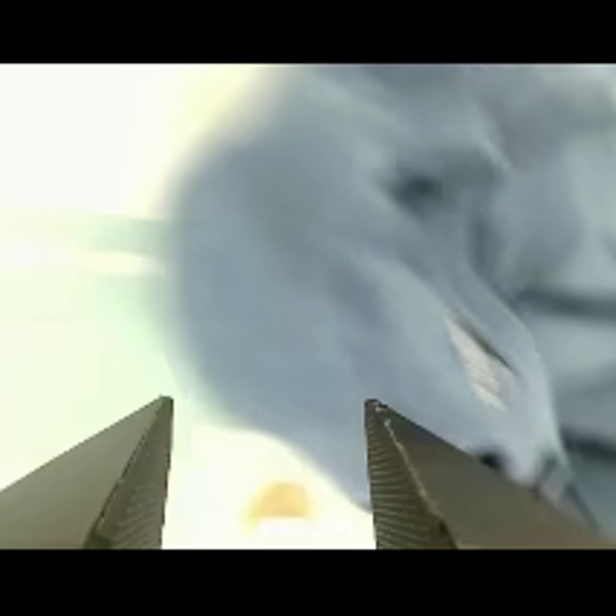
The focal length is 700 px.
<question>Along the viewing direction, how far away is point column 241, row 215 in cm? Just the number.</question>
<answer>28.8</answer>
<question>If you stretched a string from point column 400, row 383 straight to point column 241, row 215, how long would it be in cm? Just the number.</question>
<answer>11.7</answer>
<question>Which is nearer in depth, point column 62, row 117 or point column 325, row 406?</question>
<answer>point column 62, row 117</answer>
